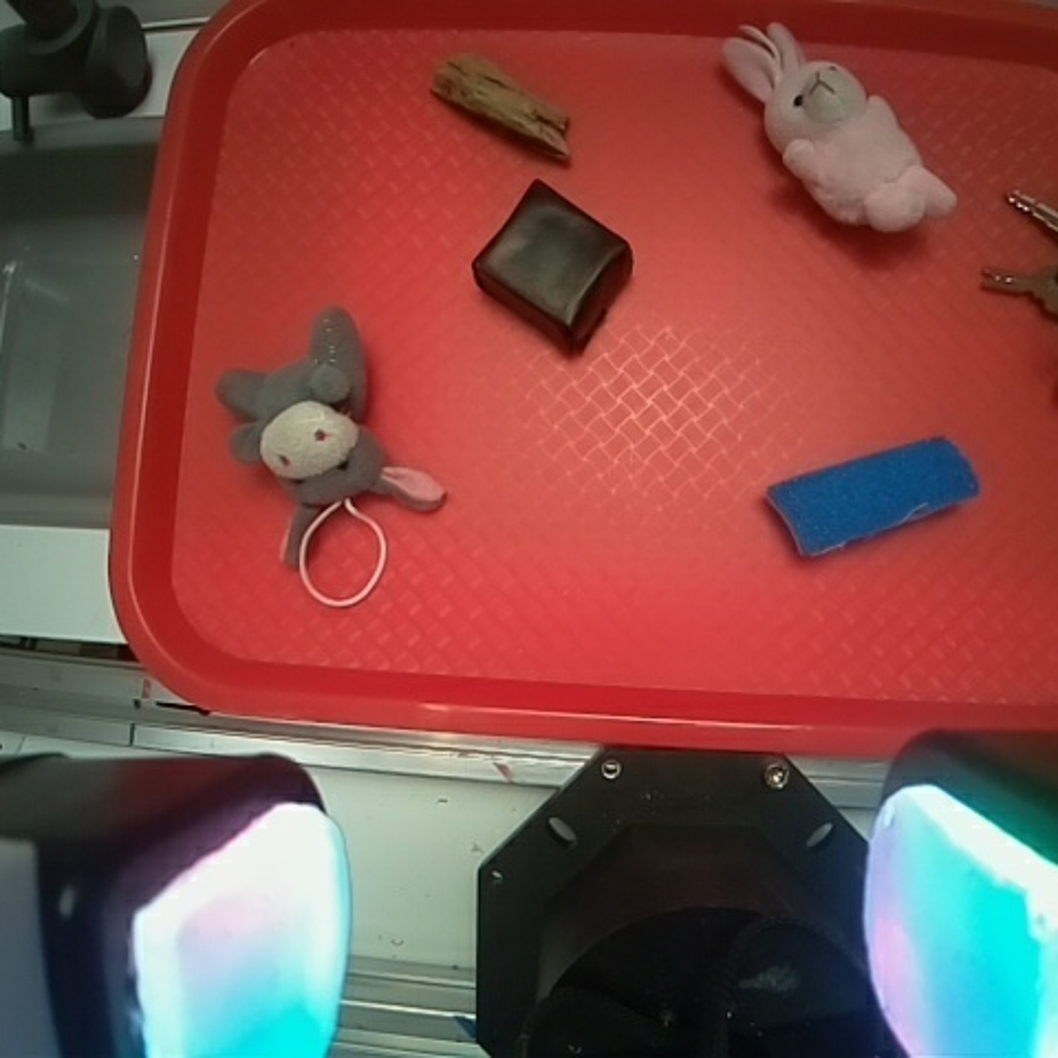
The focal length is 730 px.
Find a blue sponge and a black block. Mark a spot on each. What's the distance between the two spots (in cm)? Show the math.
Blue sponge: at (873, 497), depth ≈ 26.6 cm
Black block: at (549, 263), depth ≈ 26.8 cm
Difference in the image plane ≈ 14.8 cm
Depth difference = 26.8 − 26.6 = 0.2 cm
Straight-line distance = √(difference in the image plane² + depth difference²) = √(14.8² + 0.2²) = 14.8 cm
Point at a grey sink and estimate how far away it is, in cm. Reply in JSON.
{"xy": [14, 355], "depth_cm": 29.9}
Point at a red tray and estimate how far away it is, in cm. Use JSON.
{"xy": [642, 664], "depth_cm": 27.9}
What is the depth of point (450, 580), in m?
0.283
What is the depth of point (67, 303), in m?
0.300
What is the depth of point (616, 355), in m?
0.287
